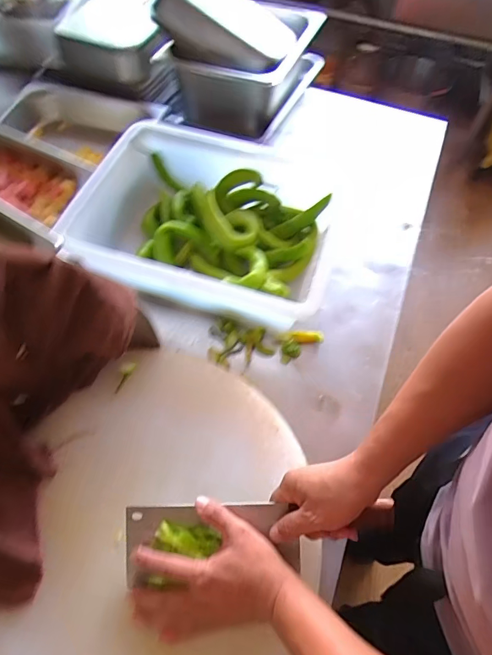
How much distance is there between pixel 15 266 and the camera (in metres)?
0.381

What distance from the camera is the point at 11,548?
44.4 centimetres

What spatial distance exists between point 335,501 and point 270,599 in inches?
4.47

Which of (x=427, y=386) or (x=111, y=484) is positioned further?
(x=111, y=484)

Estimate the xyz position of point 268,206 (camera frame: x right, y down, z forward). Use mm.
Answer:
(40, -215, 712)

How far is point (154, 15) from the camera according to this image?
0.730m

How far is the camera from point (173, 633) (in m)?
0.404

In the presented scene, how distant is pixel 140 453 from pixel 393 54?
2.127 m

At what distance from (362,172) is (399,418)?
0.853 meters

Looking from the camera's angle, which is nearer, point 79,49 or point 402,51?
point 79,49

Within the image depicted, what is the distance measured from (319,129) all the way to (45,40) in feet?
2.019

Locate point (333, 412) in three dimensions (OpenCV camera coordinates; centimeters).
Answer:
(12.8, 12.6, 58.9)

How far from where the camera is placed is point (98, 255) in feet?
1.843

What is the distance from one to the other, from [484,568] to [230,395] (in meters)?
0.345

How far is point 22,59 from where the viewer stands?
0.896 meters

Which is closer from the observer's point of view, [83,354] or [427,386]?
[427,386]

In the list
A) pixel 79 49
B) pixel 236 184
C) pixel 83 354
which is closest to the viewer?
pixel 83 354

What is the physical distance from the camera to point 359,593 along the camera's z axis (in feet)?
3.402

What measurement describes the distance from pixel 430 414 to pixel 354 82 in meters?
2.215

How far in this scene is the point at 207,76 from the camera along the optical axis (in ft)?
2.389

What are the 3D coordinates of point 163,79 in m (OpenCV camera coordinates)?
(-0.164, -0.494, 0.798)

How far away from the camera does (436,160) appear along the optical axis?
983 mm

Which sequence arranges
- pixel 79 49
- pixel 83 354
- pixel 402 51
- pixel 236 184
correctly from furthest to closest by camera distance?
pixel 402 51, pixel 79 49, pixel 236 184, pixel 83 354
